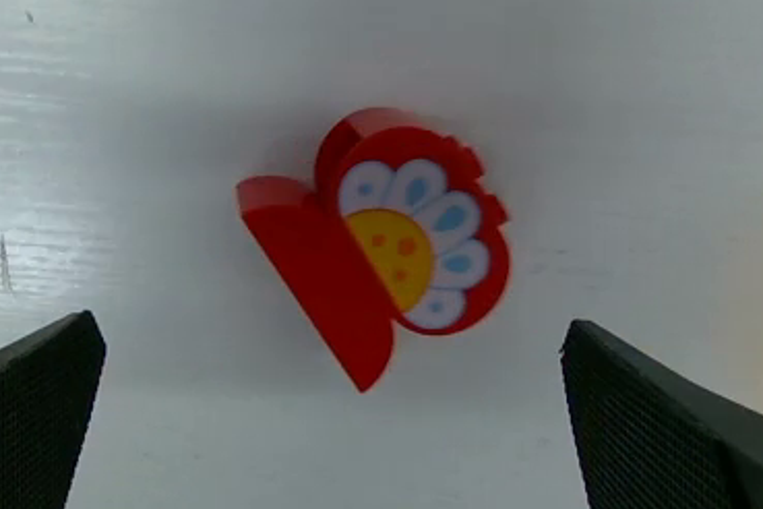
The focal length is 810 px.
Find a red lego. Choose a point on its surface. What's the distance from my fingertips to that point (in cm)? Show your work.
Where the fingertips would meet: at (329, 331), depth ≈ 14.9 cm
Red lego: at (381, 245), depth ≈ 21.8 cm
Ahead = object depth − fingertip depth = 21.8 − 14.9 = 6.9 cm
Right of the fingertips ≈ 1.1 cm
Down from the fingertips ≈ -1.5 cm
Straight-line distance = √(ahead² + right² + down²) = √(6.9² + 1.1² + (-1.5)²) = 7.1 cm
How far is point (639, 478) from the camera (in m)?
0.112
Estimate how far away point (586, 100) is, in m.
0.250
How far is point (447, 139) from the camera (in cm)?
21.5
